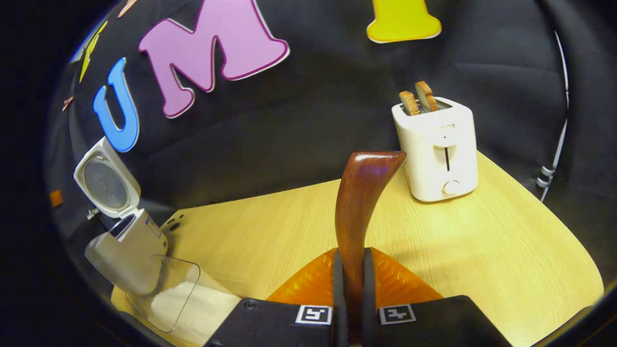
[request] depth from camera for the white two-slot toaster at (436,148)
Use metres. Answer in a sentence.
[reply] The white two-slot toaster at (436,148) sits 0.249 metres from the camera.
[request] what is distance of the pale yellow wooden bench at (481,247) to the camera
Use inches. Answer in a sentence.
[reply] The pale yellow wooden bench at (481,247) sits 7.1 inches from the camera.
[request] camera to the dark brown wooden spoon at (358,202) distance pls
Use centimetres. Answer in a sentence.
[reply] Relative to the camera, the dark brown wooden spoon at (358,202) sits at a depth of 9.8 centimetres.
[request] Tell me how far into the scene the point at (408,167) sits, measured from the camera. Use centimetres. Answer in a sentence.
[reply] The z-distance from the camera to the point at (408,167) is 30.2 centimetres.
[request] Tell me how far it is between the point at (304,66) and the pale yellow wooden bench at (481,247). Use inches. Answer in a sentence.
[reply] Measured point to point, the point at (304,66) and the pale yellow wooden bench at (481,247) are 17.8 inches apart.
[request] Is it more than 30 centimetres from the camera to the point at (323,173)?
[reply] yes
